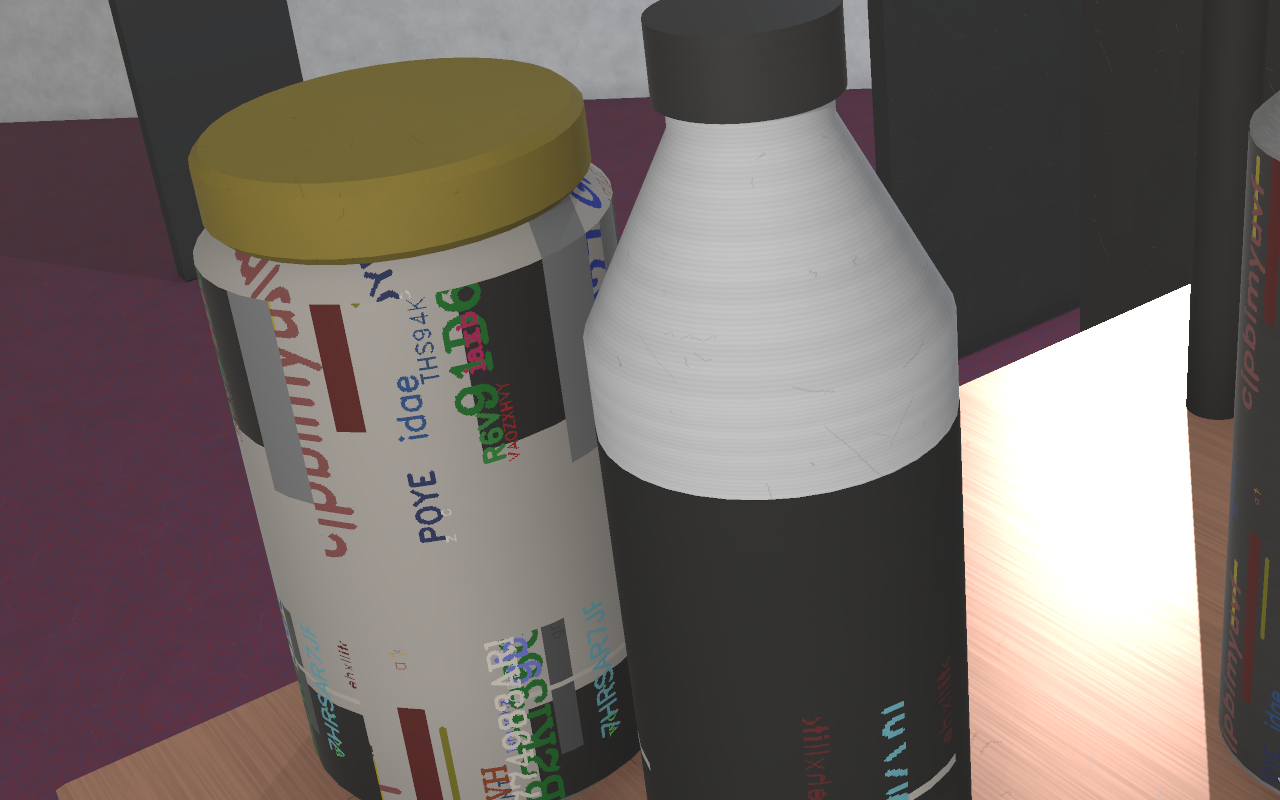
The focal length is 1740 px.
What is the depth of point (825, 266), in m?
0.255
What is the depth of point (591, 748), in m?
0.349
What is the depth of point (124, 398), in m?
2.775
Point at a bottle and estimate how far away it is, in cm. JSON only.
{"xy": [779, 434], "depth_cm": 25.7}
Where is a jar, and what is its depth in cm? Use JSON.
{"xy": [425, 418], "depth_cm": 30.6}
